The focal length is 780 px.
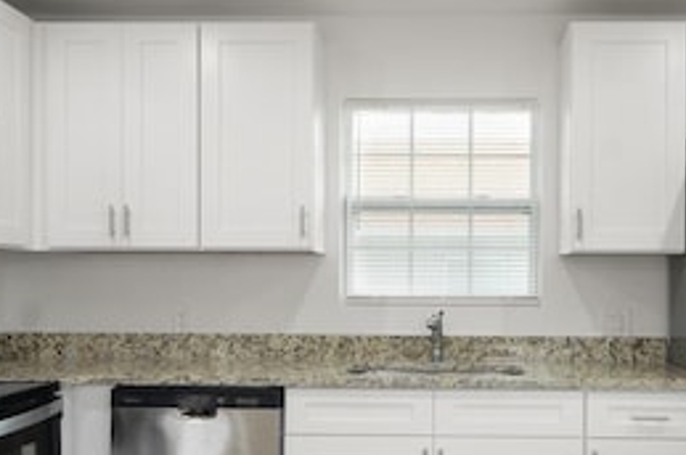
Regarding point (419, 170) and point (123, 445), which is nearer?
point (123, 445)

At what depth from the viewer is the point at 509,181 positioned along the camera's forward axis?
145 inches

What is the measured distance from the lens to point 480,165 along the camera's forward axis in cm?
371

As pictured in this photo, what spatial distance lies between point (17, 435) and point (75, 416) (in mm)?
462

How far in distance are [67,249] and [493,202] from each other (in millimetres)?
1930

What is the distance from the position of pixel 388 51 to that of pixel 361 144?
456mm

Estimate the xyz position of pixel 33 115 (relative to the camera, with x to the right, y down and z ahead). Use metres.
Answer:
(-1.29, -0.47, 3.50)

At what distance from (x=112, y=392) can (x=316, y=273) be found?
1.08 metres

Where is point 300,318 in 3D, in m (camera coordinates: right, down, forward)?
(-0.19, 0.44, 3.74)

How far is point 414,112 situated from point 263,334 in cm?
129

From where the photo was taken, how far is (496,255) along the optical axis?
3658mm

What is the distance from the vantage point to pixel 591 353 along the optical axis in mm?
3498

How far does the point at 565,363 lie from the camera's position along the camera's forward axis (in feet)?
11.4

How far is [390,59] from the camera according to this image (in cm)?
374

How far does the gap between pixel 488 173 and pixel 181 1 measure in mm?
1597

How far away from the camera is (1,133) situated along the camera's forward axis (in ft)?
10.7

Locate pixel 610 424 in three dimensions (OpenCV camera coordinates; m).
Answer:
(1.04, 0.76, 2.86)

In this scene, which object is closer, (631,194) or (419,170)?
(631,194)

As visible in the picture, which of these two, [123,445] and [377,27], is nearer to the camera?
[123,445]

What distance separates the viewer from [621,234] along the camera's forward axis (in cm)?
316

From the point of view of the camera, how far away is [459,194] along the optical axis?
3713mm
